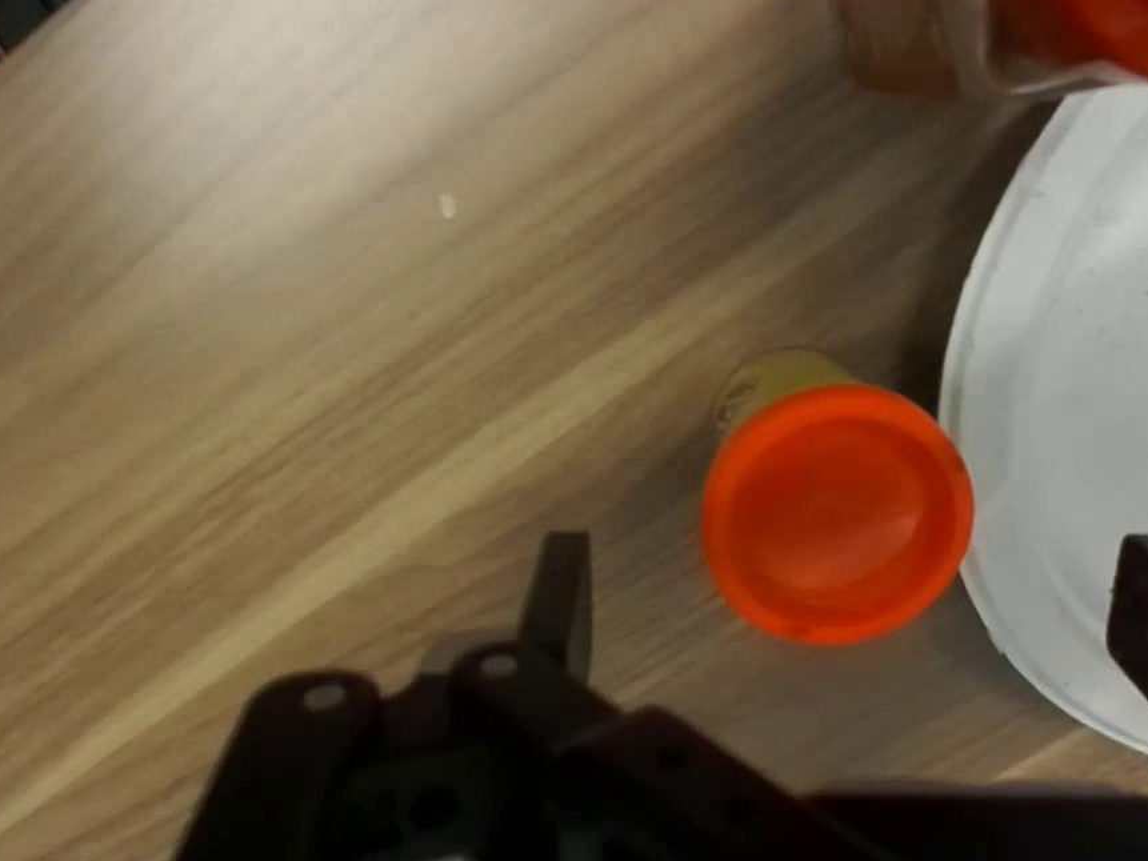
Could you tell me the width of the orange lid near (835,495)?
(A) 19 cm
(B) 5 cm
(C) 10 cm
(D) 36 cm
Answer:
B
Tell me which of the small container near (978,21) and the orange lid near (835,495) is more distant from the lens.
(A) the small container
(B) the orange lid
Answer:
B
